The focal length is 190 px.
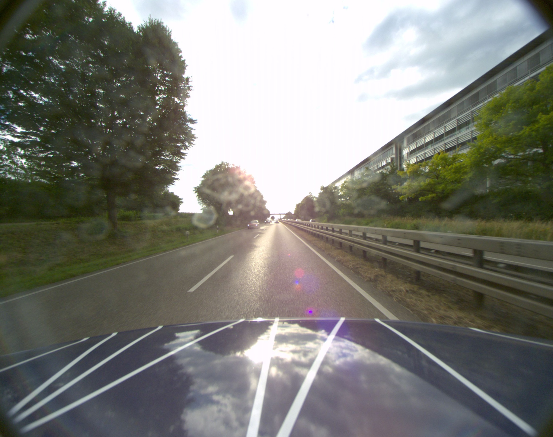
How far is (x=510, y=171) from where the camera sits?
17.8 m

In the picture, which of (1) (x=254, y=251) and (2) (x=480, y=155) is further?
(2) (x=480, y=155)

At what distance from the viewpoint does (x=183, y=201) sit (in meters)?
36.0

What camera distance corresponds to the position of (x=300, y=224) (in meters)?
26.9

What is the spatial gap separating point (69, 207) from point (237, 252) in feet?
53.5

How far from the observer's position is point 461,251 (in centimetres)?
306

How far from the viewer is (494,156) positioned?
19039mm

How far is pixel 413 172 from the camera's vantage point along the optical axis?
2783 cm

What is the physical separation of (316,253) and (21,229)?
45.4ft

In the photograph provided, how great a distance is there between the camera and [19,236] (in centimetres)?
841

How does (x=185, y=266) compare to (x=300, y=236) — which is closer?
(x=185, y=266)

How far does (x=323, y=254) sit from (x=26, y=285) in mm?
9751

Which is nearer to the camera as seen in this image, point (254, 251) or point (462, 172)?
point (254, 251)

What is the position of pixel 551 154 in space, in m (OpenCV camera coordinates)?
(19.31, -4.65, 13.71)

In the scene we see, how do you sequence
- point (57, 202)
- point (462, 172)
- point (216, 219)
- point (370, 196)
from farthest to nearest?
point (370, 196) > point (216, 219) > point (462, 172) > point (57, 202)

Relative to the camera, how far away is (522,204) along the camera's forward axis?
57.5 feet

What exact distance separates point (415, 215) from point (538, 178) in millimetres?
14883

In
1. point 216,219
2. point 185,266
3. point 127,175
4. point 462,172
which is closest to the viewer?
point 185,266

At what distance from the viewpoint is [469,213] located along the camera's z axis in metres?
21.7

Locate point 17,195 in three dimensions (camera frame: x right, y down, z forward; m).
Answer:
(-16.99, -1.65, 12.68)

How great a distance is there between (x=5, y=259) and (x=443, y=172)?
38.2 m

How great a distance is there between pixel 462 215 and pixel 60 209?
38.4m

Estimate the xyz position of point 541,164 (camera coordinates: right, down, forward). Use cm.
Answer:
(2227, -476, 1639)
